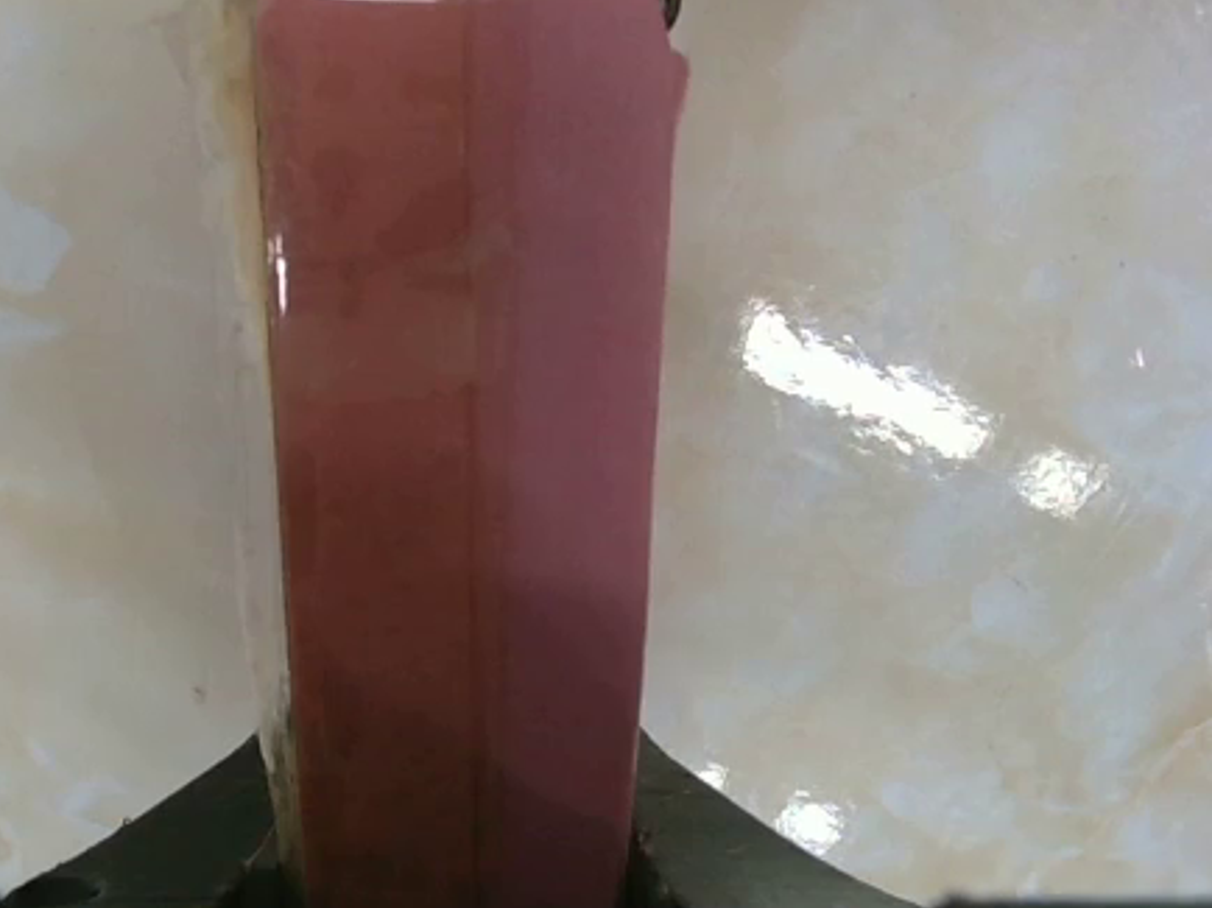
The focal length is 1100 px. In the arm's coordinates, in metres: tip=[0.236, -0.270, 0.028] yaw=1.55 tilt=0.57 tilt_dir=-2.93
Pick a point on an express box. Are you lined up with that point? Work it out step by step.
Express box: pixel (464, 437)
Where the gripper would land: (474, 643)
Gap right in the image ≈ 0.013 m
Gap up in the image ≈ 0.050 m
Image right, in the arm's axes = (cos(yaw), sin(yaw)) = (cos(1.55), sin(1.55)) = (0.021, 1.000)
Image up, in the arm's axes = (-sin(yaw), cos(yaw)) = (-1.000, 0.021)
Move = gap right × image right + gap up × image up = 0.013 × (0.021, 1.000) + 0.050 × (-1.000, 0.021) = (-0.050, 0.014) m
Goal = tip + move = (0.236, -0.270) + (-0.050, 0.014) = (0.186, -0.256) m
Distance to move = √((-0.050)² + 0.014²) = 0.052 m
Lined up (within 0.02 m)? 0.052 ≥ 0.02, so no
